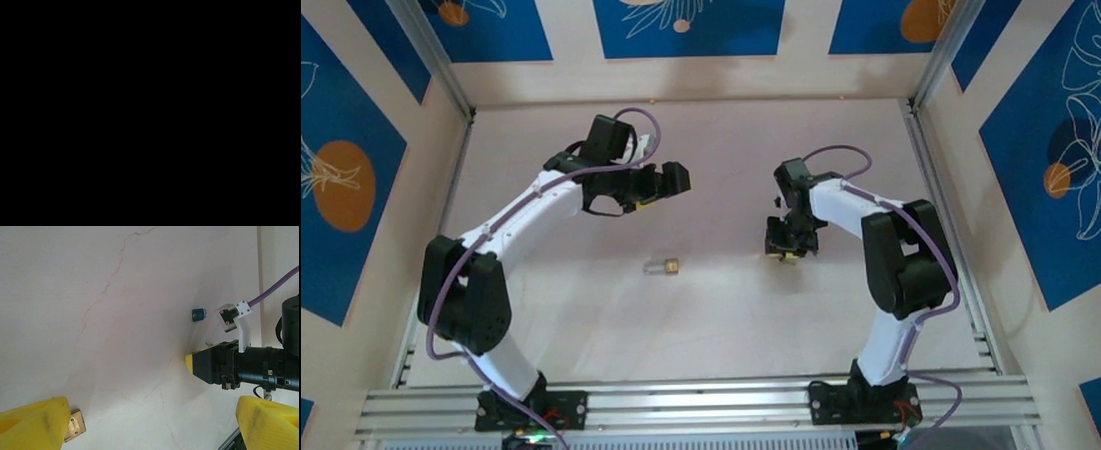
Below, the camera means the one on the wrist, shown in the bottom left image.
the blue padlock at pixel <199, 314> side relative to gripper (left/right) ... right
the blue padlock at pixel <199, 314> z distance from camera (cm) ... 36.1
